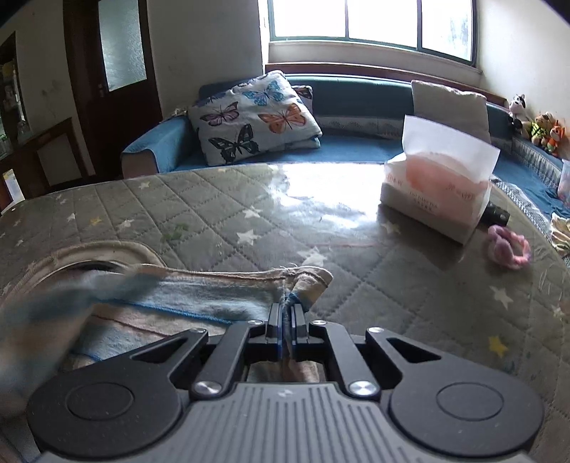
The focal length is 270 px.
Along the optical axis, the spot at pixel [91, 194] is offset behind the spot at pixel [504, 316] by 22.8cm.
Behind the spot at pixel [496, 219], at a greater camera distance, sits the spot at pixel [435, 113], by 105.1cm.
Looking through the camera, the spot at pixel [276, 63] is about 166.8cm away.
